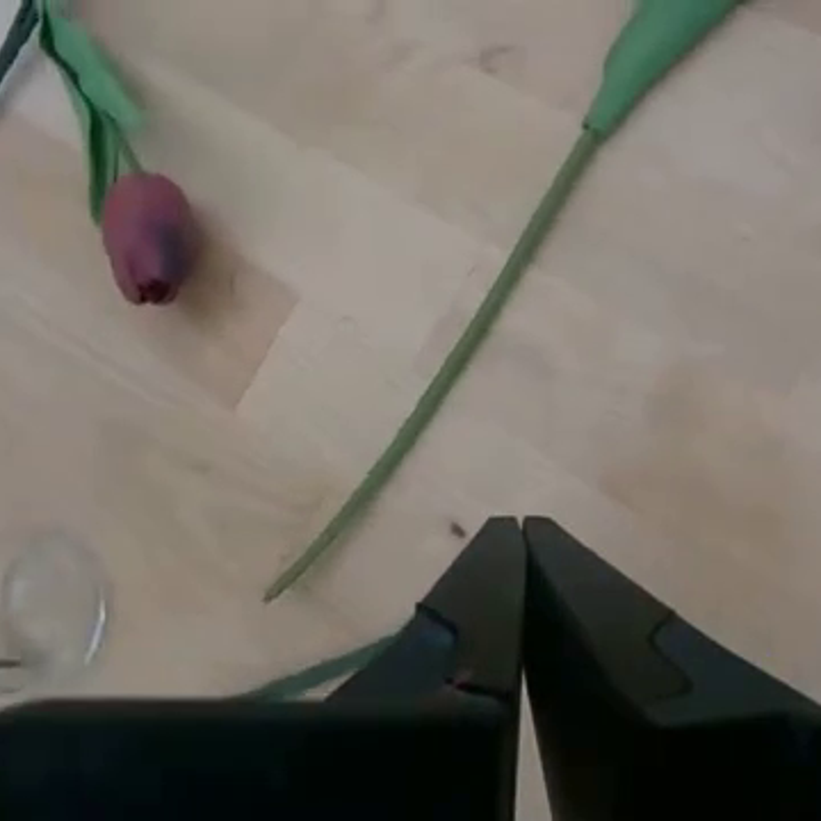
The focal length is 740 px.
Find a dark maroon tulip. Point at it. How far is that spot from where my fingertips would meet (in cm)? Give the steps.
Where the fingertips would meet: at (525, 540), depth ≈ 10.9 cm
Dark maroon tulip: at (144, 236), depth ≈ 24.6 cm
Forward = object depth − fingertip depth = 24.6 − 10.9 = 13.7 cm
Right of the fingertips ≈ -11.4 cm
Down from the fingertips ≈ -7.9 cm
Distance = √(forward² + right² + down²) = √(13.7² + (-11.4)² + (-7.9)²) = 19.5 cm
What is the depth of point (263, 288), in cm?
26.0
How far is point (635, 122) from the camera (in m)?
0.22
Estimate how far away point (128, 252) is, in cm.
24.6
